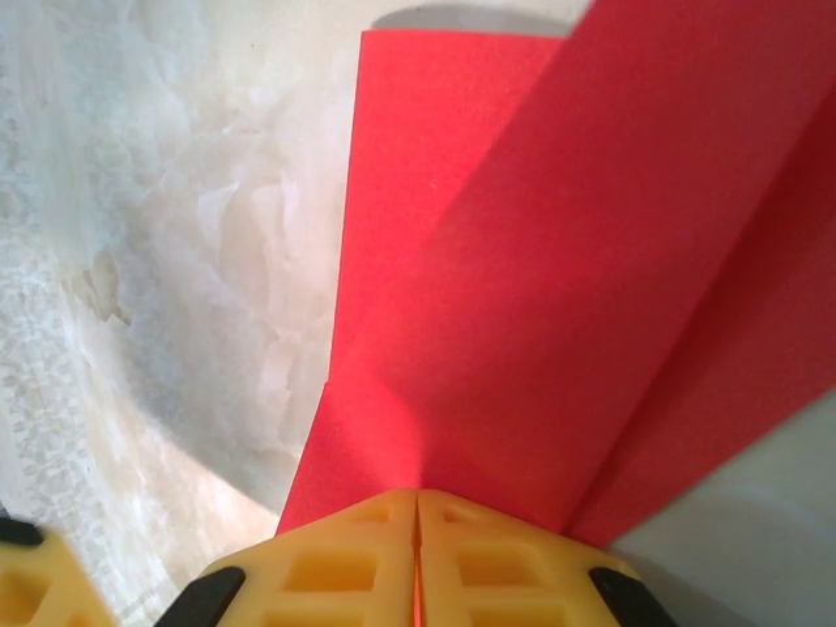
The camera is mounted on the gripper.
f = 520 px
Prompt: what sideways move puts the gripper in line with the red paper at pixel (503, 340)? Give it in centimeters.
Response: right: 1.2 centimeters

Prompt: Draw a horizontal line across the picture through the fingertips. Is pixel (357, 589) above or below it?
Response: below

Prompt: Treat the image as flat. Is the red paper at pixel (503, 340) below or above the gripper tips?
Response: above

